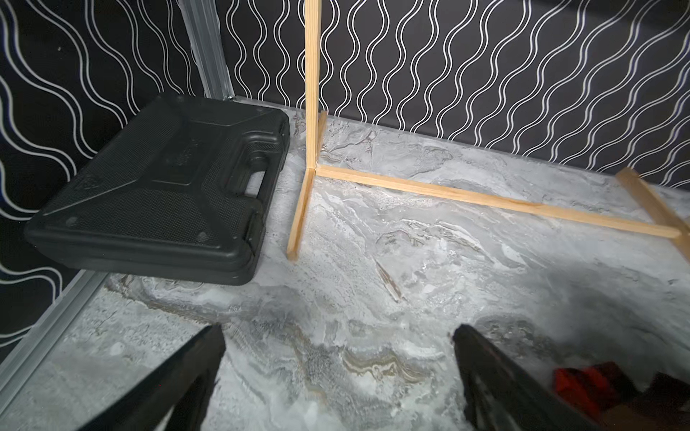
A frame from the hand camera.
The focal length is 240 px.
Does the black case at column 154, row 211 lie closer than 0.54 metres to the tips of the claw? (yes/no)
Yes.
